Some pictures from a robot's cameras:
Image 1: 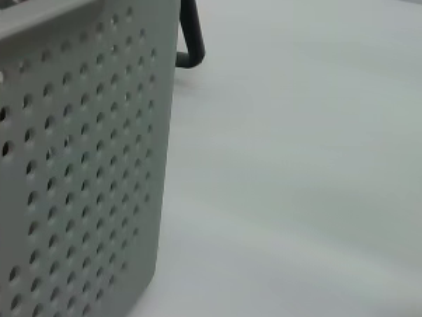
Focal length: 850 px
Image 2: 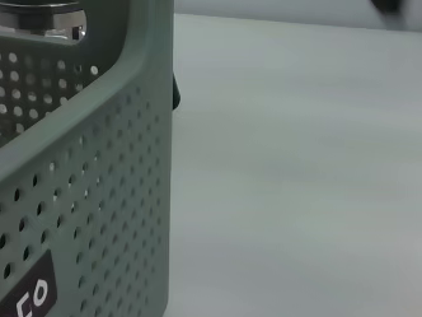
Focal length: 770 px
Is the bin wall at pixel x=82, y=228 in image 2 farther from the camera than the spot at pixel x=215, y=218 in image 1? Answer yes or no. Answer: No.
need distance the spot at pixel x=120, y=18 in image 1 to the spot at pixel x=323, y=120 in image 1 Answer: 30.0cm.
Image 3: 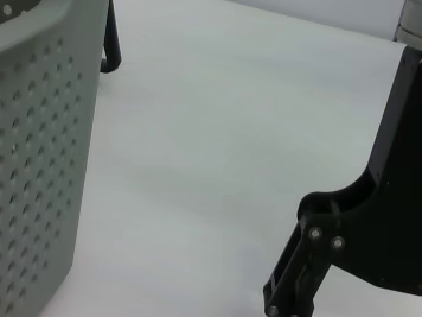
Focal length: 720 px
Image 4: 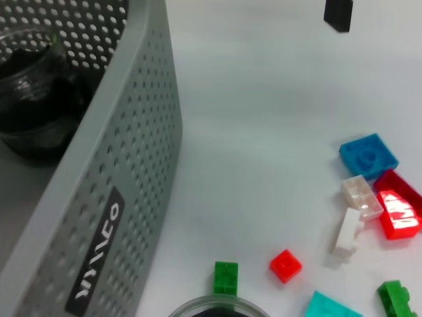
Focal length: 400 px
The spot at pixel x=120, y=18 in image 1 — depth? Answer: 27.7cm.
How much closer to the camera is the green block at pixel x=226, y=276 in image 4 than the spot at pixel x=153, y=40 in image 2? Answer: 4.1cm.
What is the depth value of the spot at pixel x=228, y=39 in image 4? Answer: 40.8cm.
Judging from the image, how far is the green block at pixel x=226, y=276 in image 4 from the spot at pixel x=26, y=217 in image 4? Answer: 16.1cm.
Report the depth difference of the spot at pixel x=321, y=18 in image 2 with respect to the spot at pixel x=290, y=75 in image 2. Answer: 15.1cm.
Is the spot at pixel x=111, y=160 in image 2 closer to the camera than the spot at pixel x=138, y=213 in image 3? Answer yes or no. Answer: Yes.
